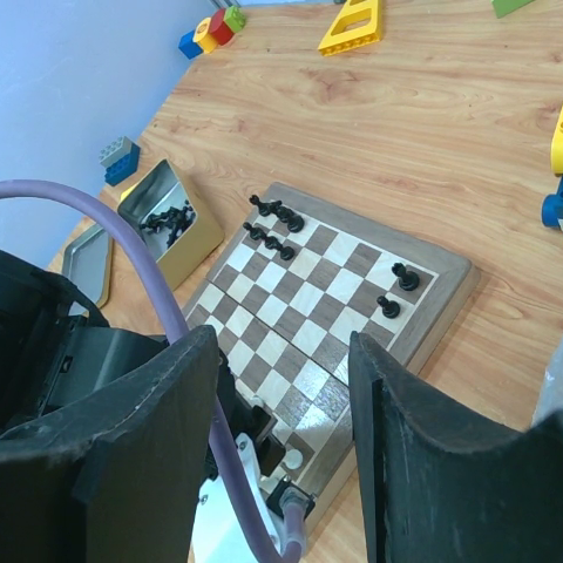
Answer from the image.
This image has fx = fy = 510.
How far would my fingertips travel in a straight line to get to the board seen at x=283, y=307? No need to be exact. around 36 centimeters
